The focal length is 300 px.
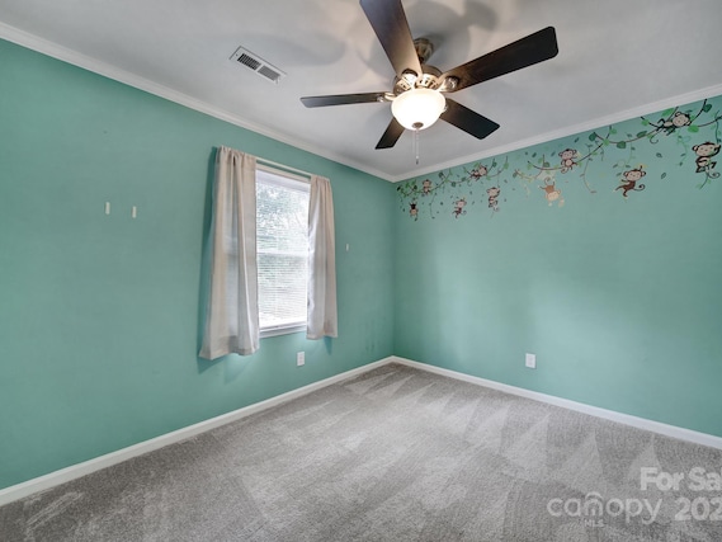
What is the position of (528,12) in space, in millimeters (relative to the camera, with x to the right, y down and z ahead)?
(826, -1274, 1469)

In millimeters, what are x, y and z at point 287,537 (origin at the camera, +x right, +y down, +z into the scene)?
(-342, 1244, 1410)

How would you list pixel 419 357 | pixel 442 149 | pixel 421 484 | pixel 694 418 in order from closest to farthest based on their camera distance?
pixel 421 484, pixel 694 418, pixel 442 149, pixel 419 357

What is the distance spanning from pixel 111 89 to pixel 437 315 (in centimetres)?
343

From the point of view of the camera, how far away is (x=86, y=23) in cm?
160

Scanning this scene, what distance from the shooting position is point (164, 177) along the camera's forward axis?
214 cm

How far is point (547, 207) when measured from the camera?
279 centimetres

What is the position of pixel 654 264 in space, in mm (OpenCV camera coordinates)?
(2264, -49, 2287)

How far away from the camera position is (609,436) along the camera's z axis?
7.27ft

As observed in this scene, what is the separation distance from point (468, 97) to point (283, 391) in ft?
9.52

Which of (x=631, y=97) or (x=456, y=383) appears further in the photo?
(x=456, y=383)

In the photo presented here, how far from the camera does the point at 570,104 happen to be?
227cm

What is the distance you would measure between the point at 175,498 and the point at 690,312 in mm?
3573

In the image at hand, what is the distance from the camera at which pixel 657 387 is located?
2269 millimetres

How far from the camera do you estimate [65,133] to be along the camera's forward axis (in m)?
1.79

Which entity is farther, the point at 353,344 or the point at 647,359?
the point at 353,344

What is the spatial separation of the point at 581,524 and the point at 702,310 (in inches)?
70.7

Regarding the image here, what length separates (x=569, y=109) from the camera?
2.34 metres

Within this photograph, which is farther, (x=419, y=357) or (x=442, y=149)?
(x=419, y=357)

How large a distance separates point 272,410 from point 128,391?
42.6 inches

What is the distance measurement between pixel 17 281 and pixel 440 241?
341 centimetres

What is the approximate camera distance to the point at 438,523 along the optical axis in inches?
58.4

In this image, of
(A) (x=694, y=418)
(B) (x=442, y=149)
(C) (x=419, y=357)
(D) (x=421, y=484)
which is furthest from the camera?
(C) (x=419, y=357)
